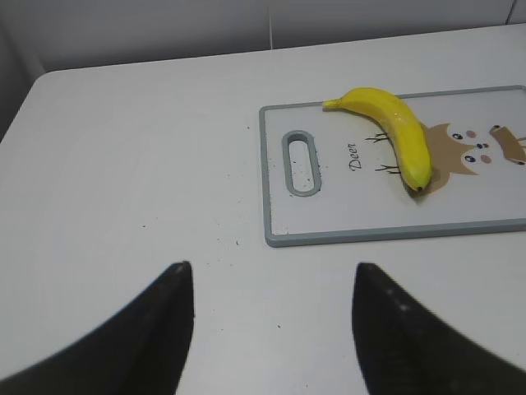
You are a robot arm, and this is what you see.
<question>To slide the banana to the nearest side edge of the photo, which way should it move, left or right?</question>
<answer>right</answer>
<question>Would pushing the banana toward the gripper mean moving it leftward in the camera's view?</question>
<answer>yes</answer>
